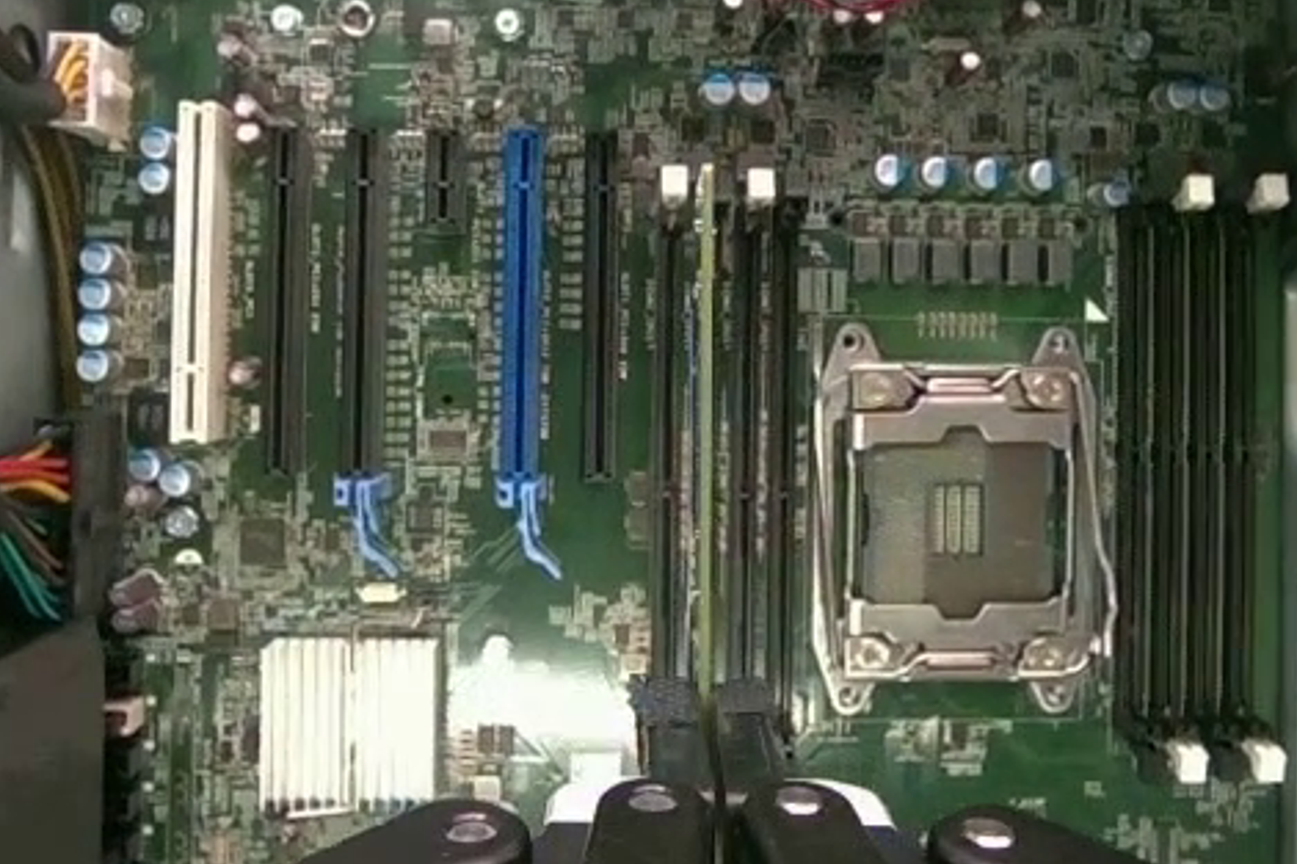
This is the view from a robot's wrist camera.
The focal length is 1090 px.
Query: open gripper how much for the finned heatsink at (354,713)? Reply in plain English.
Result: 4.6 centimetres wide.
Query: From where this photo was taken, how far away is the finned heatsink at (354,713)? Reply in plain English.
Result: The finned heatsink at (354,713) sits about 27.7 centimetres away.
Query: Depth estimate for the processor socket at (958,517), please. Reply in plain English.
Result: Approximately 29.1 centimetres.
